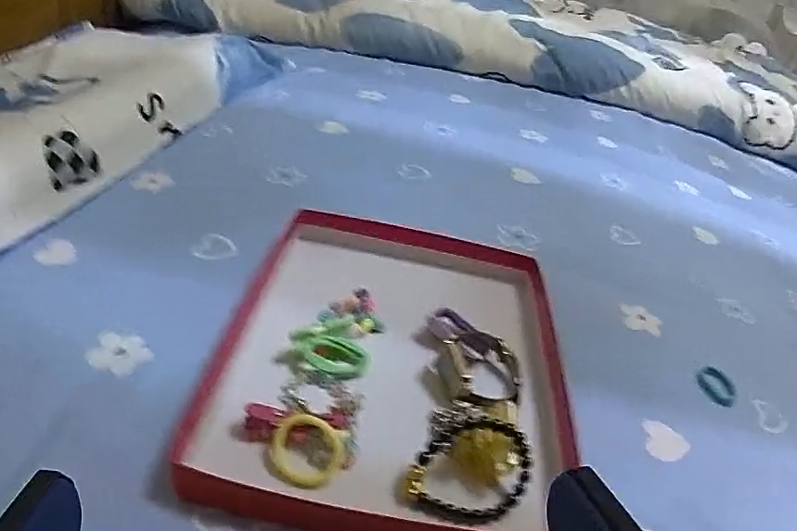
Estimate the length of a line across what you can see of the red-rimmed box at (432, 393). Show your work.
Physical size ≈ 23.5 cm
Edges: (214, 352), (571, 419)
Size in pixels = √((571 - 214)² + (419 - 352)²) = 363 px
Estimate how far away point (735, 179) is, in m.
0.80
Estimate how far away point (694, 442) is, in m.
0.35
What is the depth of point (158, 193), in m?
0.57
